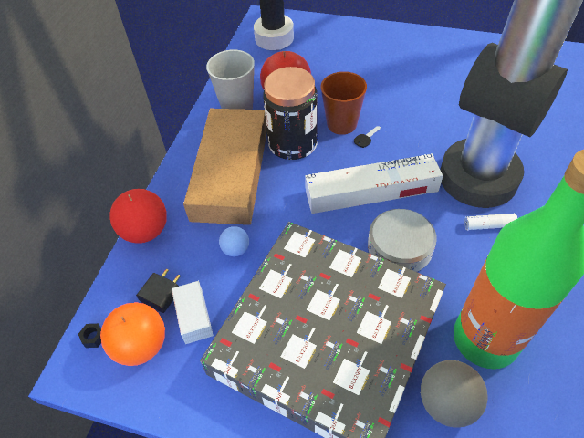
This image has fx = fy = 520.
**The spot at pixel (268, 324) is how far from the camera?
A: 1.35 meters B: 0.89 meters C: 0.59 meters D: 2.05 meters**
C

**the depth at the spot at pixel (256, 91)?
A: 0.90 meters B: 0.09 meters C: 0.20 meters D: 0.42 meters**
A

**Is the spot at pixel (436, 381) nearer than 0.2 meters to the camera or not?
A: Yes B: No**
B

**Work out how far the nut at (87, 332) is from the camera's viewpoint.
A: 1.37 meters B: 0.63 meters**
B

